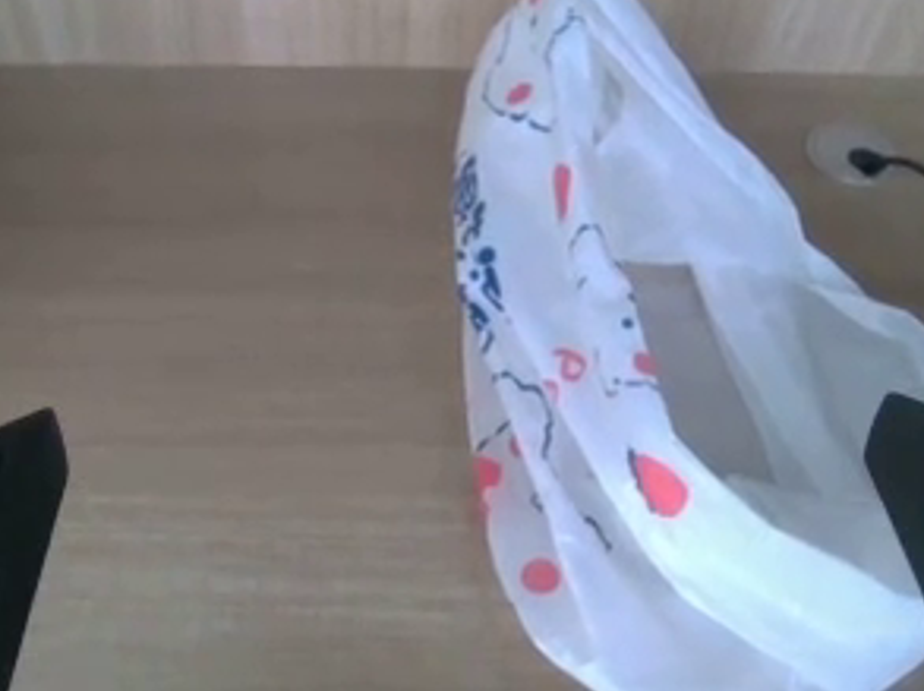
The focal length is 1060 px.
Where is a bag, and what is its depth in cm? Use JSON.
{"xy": [685, 354], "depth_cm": 49.9}
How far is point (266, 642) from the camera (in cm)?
41.9
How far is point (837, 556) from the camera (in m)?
0.33
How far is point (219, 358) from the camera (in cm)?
50.2
